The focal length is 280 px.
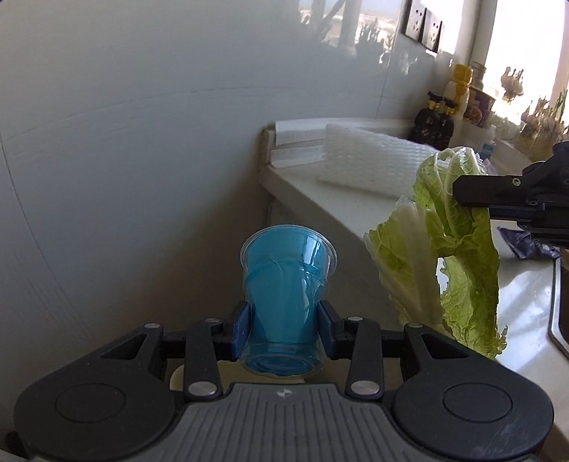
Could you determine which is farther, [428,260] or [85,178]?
[85,178]

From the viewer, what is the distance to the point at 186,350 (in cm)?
7.1

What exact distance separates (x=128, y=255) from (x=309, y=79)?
33.4 centimetres

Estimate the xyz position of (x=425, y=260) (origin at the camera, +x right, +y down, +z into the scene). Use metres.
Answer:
(0.078, 0.016, 0.136)

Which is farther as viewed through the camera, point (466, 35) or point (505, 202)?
point (466, 35)

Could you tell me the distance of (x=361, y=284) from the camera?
0.899 ft

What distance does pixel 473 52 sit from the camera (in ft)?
1.753

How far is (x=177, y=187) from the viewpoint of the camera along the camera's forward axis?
1.008 ft

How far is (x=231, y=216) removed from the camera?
386mm

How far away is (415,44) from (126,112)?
1.720 feet

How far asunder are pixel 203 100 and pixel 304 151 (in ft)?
0.561

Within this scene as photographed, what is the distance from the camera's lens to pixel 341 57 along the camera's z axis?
33.8 cm

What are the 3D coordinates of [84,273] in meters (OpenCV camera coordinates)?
(-0.252, 0.052, 0.274)

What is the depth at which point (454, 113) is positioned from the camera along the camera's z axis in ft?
1.643

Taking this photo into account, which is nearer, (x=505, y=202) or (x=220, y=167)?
(x=505, y=202)

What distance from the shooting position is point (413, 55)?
421 mm

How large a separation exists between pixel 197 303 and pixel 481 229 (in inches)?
16.73

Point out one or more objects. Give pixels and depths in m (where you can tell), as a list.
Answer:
- clear blue plastic cup (286,284)
- green cabbage leaf (459,258)
- dark blue wrapper (526,243)
- tiled wall (137,158): 0.256 m
